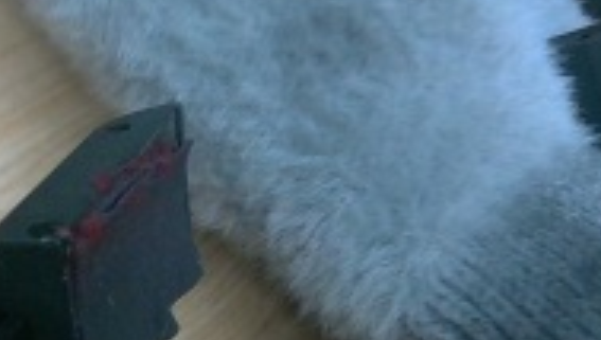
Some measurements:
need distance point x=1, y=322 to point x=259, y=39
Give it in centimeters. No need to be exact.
The distance is about 5 centimeters.
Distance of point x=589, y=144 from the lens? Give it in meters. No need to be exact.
That's 0.12 meters.
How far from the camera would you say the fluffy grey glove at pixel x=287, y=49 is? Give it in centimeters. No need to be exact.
Roughly 10 centimeters.
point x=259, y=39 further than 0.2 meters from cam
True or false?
False.
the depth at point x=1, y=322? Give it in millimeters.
That's 69 millimeters.
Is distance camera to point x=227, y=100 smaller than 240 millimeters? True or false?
True.
